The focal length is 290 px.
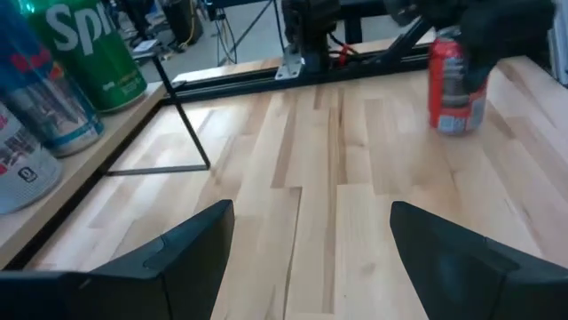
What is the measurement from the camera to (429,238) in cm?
8.2

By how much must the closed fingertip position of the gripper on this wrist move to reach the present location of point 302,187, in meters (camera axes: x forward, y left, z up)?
(0.262, -0.010, -0.012)

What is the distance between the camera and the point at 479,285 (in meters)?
0.064

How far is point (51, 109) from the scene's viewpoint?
23.7cm

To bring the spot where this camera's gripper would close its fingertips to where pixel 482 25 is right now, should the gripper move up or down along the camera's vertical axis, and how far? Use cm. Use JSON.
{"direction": "up", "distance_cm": 13.5}

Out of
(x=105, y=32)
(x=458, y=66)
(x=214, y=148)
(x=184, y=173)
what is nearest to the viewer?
(x=105, y=32)

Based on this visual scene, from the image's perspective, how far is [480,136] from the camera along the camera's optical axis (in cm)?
36.7

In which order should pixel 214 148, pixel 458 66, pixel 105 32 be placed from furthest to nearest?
pixel 214 148 > pixel 458 66 > pixel 105 32

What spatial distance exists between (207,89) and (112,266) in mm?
620

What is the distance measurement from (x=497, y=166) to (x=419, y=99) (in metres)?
0.176

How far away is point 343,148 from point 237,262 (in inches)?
8.38

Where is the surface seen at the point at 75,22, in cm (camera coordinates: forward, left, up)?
(25.6, 19.0, 12.6)

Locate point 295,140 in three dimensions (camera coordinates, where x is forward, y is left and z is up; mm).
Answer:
(454, -14, 36)

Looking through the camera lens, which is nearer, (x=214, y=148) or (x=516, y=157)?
(x=516, y=157)

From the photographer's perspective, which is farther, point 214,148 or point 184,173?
point 214,148

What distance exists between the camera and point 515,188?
299 millimetres

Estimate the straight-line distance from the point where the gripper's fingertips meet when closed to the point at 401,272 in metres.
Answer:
0.197

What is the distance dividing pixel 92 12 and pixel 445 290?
1.117 feet

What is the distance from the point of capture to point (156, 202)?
41.4 centimetres

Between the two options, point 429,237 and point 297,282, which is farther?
point 297,282

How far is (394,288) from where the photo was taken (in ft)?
0.827

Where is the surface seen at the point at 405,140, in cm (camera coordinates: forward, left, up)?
(39.6, -16.4, 3.2)

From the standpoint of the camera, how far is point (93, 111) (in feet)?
0.907

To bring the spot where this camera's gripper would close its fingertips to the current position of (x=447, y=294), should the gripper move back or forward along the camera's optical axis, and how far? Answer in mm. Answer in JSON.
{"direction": "back", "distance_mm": 35}

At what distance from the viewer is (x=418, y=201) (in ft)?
1.033

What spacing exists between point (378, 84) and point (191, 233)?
0.513m

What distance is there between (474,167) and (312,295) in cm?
23.7
